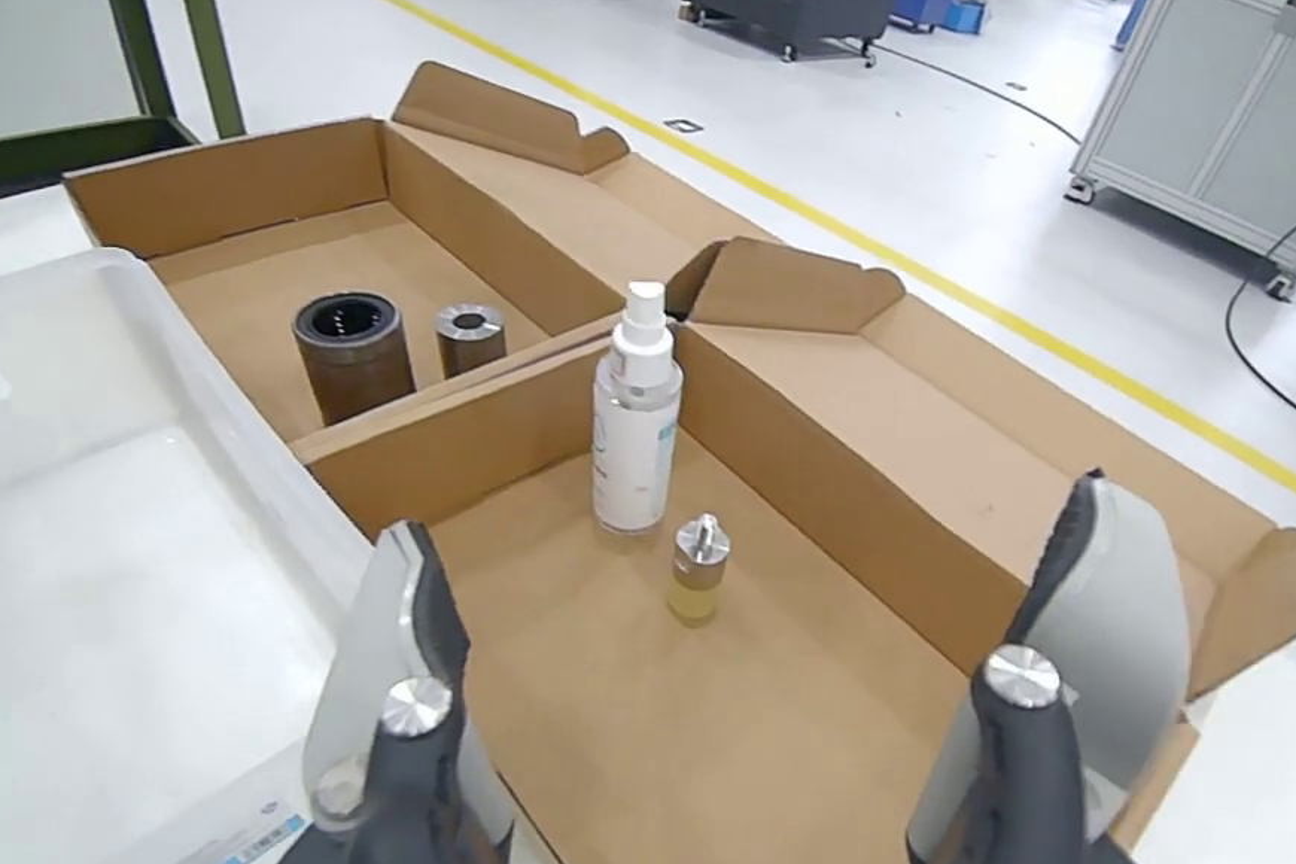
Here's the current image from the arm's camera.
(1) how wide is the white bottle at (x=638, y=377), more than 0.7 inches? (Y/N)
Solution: Y.
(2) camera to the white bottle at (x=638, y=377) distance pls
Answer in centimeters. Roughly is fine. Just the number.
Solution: 31
